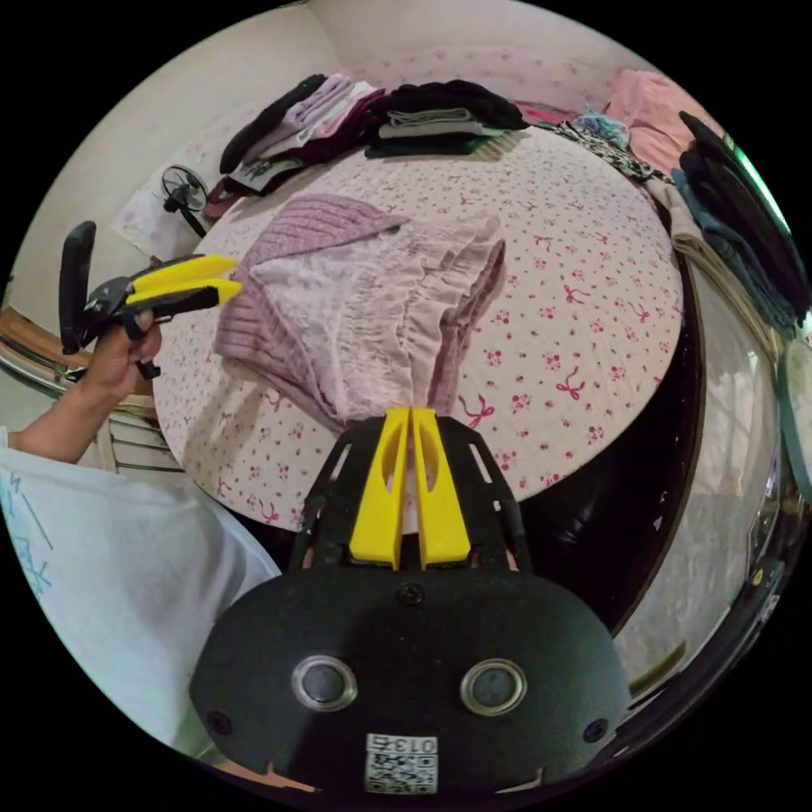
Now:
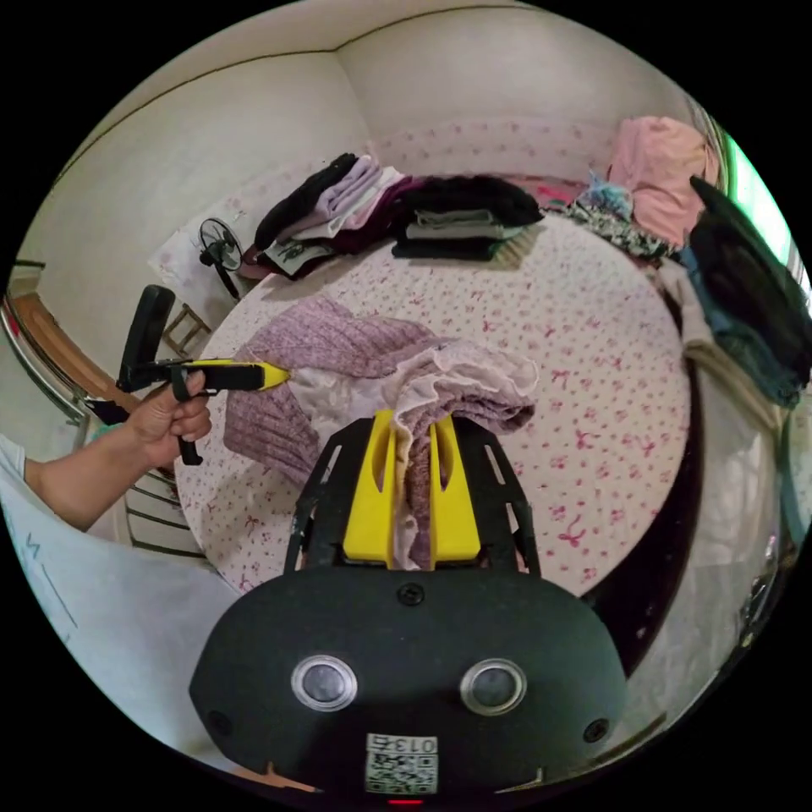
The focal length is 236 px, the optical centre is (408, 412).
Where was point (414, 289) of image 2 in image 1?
[387, 179]
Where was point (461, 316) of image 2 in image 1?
[437, 195]
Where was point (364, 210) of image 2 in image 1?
[335, 119]
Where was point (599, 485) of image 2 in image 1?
[594, 339]
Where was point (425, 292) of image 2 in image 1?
[399, 180]
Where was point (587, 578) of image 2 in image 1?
[593, 438]
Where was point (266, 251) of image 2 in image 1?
[232, 175]
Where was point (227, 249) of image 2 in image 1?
[192, 192]
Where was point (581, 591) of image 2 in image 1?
[589, 454]
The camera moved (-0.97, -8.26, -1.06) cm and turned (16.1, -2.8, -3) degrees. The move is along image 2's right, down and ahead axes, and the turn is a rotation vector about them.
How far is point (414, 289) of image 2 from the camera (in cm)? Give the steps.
Match in image 1: (387, 179)
Lens distortion: too large to triangulate
Depth by eye: about 40.9 cm
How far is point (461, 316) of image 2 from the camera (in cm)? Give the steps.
Match in image 1: (437, 195)
Lens distortion: too large to triangulate
Depth by eye: about 34.3 cm
